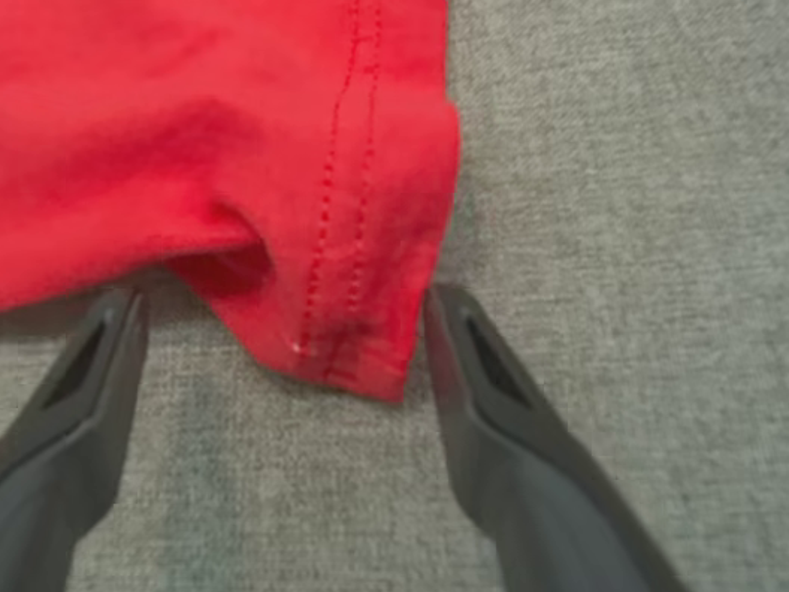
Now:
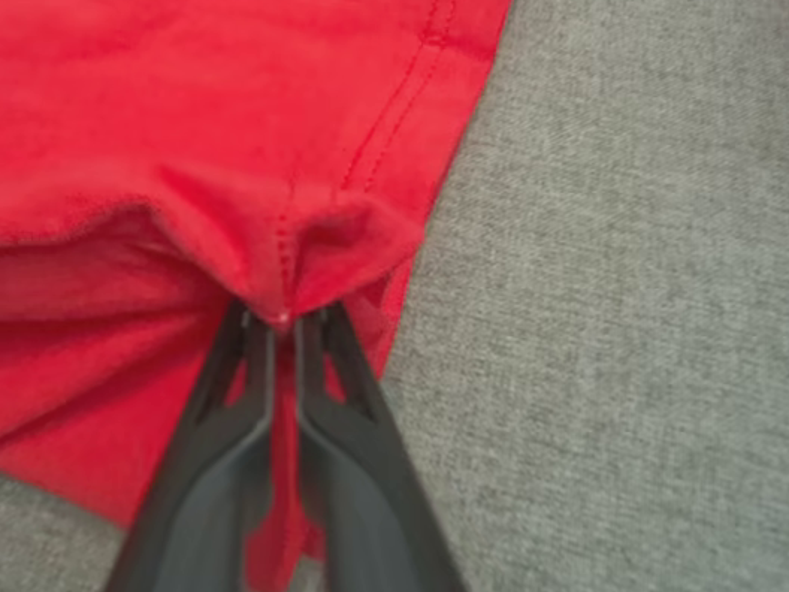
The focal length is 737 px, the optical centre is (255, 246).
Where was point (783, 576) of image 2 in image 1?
out of view
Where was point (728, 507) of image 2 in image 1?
out of view
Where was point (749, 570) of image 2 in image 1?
out of view
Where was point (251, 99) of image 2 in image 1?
out of view
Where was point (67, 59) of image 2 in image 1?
out of view
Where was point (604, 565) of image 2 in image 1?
out of view
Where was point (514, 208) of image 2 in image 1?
out of view
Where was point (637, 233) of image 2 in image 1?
out of view
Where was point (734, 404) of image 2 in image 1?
out of view
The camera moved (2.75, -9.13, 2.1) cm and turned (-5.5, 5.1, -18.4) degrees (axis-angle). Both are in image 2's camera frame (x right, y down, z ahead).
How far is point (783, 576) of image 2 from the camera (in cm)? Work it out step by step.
Match in image 1: out of view, so can't triangulate
Depth by eye ≈ 10.6 cm
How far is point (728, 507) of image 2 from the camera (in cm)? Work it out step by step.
Match in image 1: out of view, so can't triangulate
Depth by eye ≈ 11.1 cm
